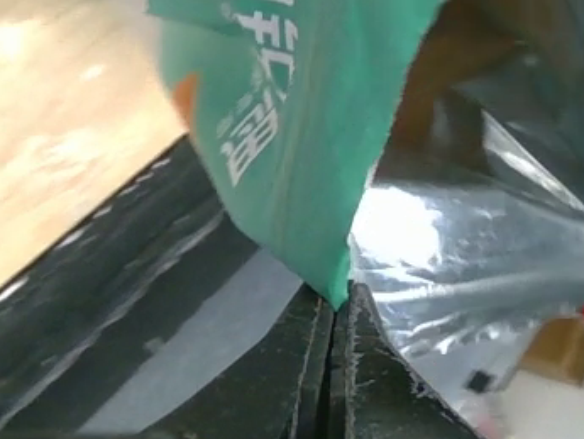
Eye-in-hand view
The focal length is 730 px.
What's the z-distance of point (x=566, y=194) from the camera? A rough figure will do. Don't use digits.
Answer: eighteen centimetres
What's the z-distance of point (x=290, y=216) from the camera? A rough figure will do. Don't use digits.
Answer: twelve centimetres
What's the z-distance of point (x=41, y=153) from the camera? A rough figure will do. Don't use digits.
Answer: forty-two centimetres
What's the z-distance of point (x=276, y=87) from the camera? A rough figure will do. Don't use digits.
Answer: thirteen centimetres
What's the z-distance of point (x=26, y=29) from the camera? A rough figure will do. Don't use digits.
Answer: thirty-nine centimetres
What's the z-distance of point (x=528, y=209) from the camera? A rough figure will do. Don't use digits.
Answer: eighteen centimetres
